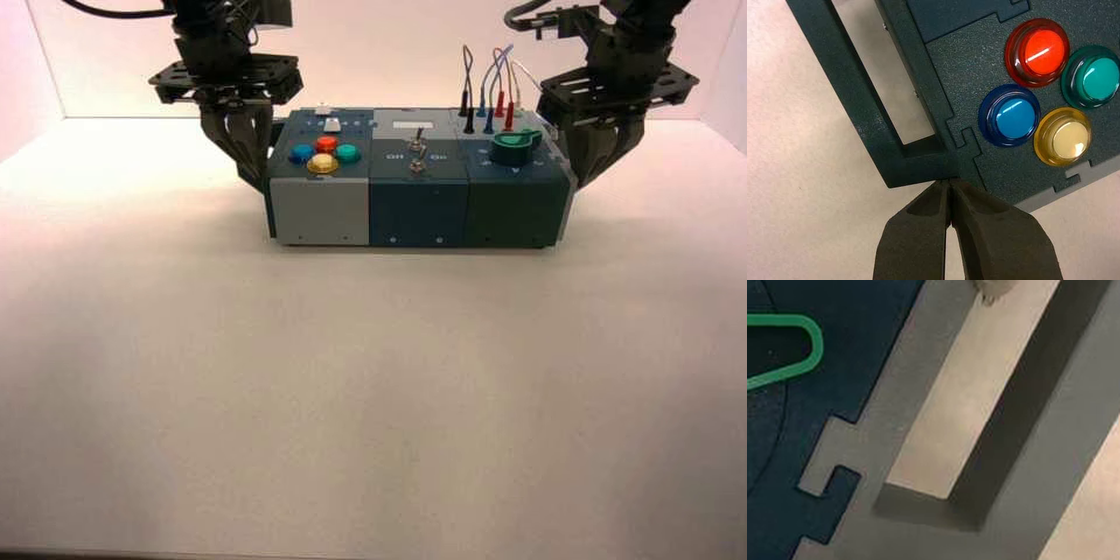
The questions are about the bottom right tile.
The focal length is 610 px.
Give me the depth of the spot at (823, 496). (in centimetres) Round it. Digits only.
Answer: 12
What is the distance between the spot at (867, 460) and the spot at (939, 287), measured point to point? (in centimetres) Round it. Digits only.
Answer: 3
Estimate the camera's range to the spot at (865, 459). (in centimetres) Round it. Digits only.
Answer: 12
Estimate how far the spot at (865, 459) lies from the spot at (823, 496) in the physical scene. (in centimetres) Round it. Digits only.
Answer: 1
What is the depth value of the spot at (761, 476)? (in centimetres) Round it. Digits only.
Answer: 11
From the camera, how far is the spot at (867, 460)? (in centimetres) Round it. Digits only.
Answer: 12
